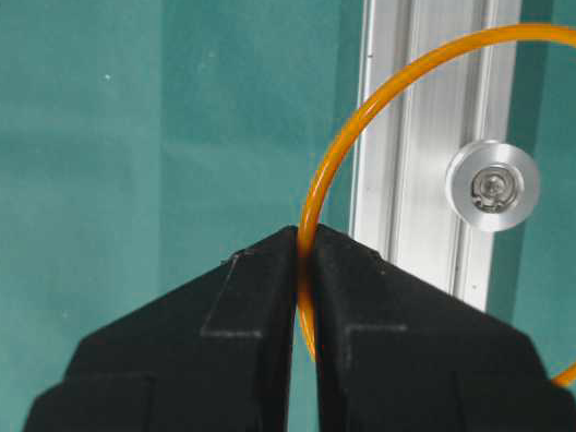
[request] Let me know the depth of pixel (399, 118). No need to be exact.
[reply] 28 cm from the camera.
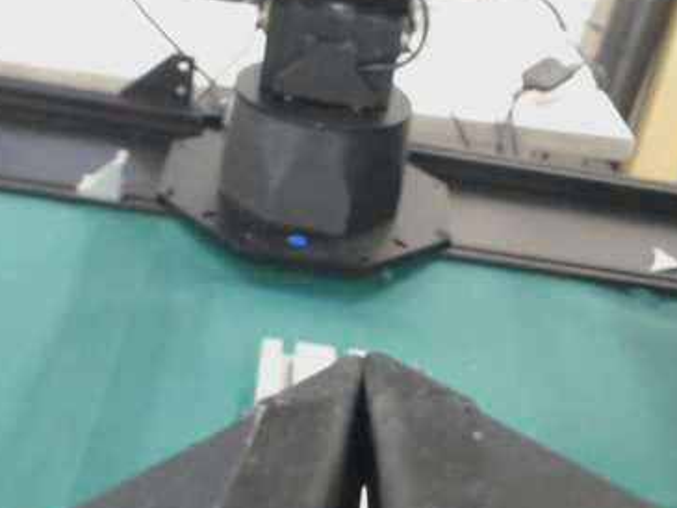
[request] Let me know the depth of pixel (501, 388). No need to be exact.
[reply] 67 cm from the camera.
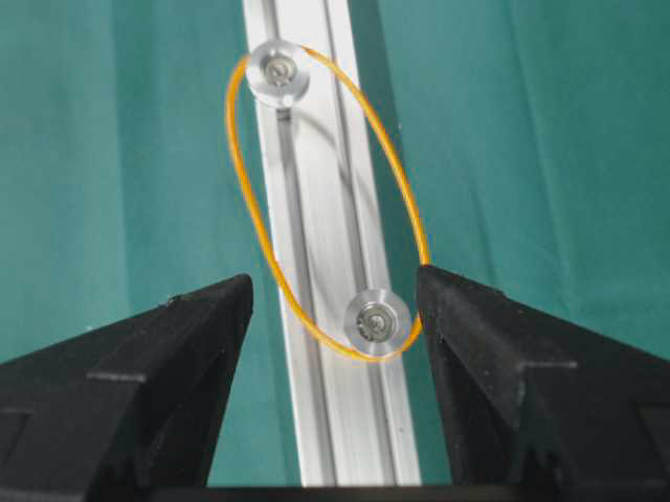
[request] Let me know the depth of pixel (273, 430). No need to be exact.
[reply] 36 cm from the camera.
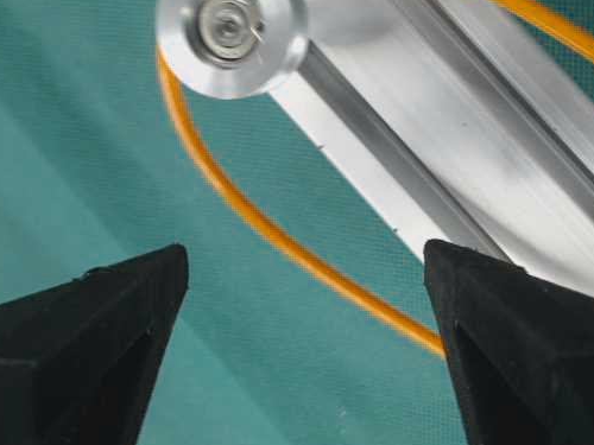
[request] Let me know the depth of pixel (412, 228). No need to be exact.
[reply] 20 cm from the camera.
